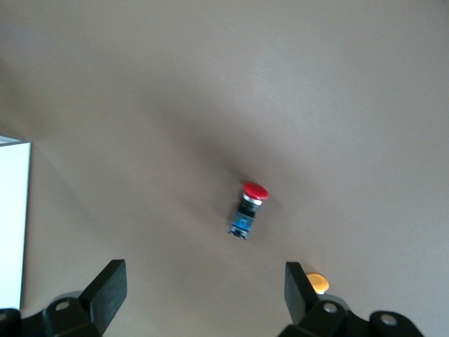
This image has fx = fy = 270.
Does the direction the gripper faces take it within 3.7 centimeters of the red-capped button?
No.
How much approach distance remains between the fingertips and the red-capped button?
22.5 centimeters more.
